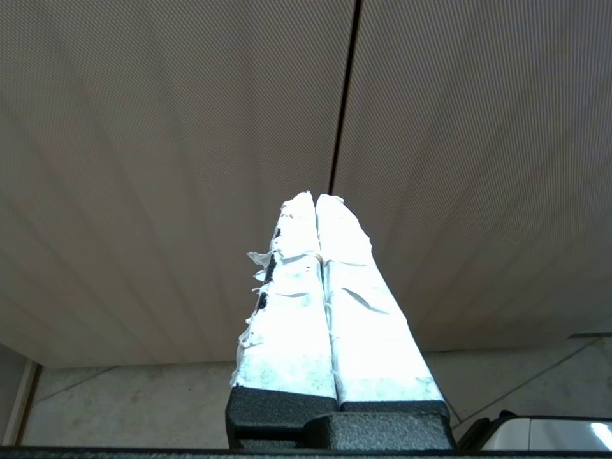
point (176, 69) depth ... 20.5 cm
point (609, 65) range from camera ... 22.8 cm
far object the tiled floor at pixel (126, 408) vs point (160, 173) ... The tiled floor at pixel (126, 408)
measured distance point (585, 29) to the tiled floor at pixel (126, 408) ... 71.1 cm
point (164, 183) distance from viewpoint ... 27.8 cm
point (481, 131) observed depth ... 26.2 cm
distance from camera to point (523, 363) ... 72.4 cm
